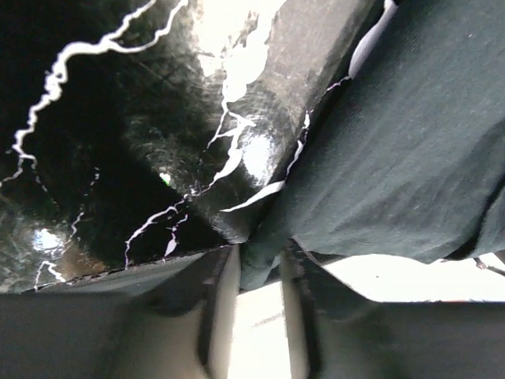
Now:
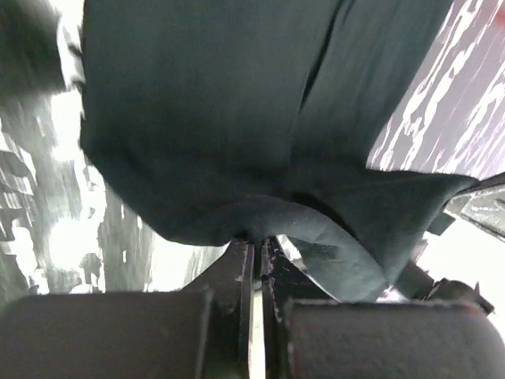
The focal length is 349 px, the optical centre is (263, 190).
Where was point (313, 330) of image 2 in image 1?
on the gripper
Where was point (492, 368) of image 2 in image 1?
on the gripper
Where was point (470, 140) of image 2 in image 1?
out of view
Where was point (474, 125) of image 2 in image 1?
out of view
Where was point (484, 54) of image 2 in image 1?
out of view
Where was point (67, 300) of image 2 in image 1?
on the gripper
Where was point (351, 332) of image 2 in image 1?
on the gripper
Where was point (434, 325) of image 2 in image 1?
on the gripper
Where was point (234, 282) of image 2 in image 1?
on the gripper
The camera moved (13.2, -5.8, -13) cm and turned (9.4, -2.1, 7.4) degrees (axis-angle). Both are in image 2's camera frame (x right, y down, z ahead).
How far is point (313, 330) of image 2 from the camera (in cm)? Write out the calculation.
Match in image 1: it moves with the camera, so can't triangulate
Estimated depth ≈ 4.0 cm
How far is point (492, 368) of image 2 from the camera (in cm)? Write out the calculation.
Match in image 1: it moves with the camera, so can't triangulate
Estimated depth ≈ 3.0 cm
